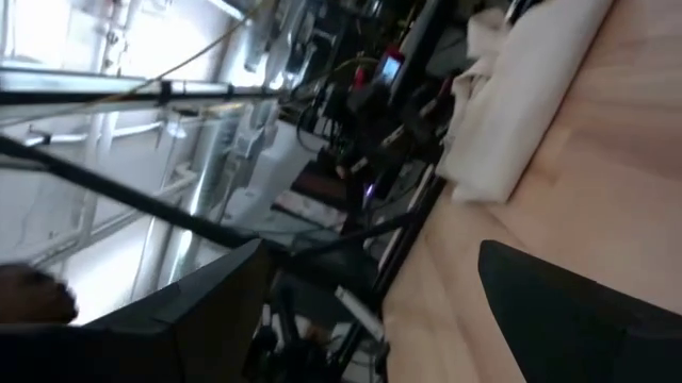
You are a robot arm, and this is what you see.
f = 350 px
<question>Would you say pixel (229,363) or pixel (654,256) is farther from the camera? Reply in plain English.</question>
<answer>It's pixel (654,256).</answer>
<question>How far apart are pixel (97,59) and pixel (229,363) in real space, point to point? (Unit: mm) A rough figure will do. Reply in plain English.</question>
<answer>Estimated: 3032 mm.</answer>
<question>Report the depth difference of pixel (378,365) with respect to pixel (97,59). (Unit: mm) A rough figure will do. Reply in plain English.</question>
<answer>Approximately -1770 mm.</answer>
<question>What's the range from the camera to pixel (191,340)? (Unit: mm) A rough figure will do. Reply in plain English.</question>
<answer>I'd say 63 mm.</answer>
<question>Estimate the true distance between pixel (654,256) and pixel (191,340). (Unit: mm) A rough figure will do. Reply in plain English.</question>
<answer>Straight line: 307 mm.</answer>
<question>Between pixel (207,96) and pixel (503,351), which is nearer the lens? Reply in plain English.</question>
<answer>Pixel (503,351), I think.</answer>
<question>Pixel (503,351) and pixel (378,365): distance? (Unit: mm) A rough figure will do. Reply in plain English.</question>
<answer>~343 mm</answer>
